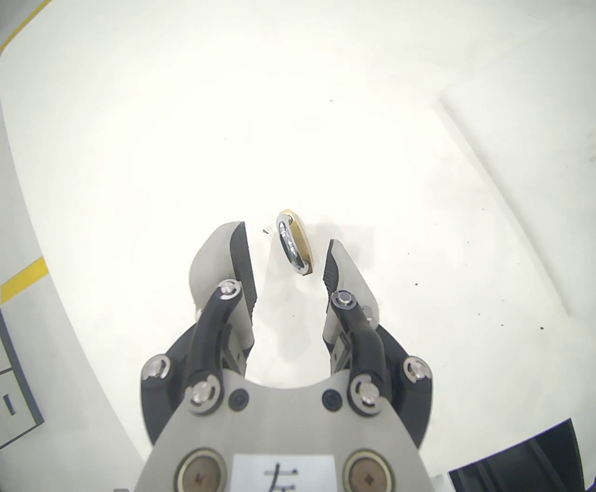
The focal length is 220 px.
Question: I'd like the distance from the camera to the surface at (267,298). Report lengths in millimeters. Just the number.
Answer: 188

Question: Of the lock near (302,243) and the surface at (263,114), which is a longer way from the camera?
Answer: surface at (263,114)

Question: How far is the surface at (178,85) from me, looking through this camera in millimeters? Just the number.
Answer: 184

Question: What distance separates the surface at (179,271) from the camera in millimeters? Just the number.
Answer: 197

Question: If you stretched a string from the lock near (302,243) straight to the surface at (178,85), how long would it be in millimeters? Just the number.
Answer: 176

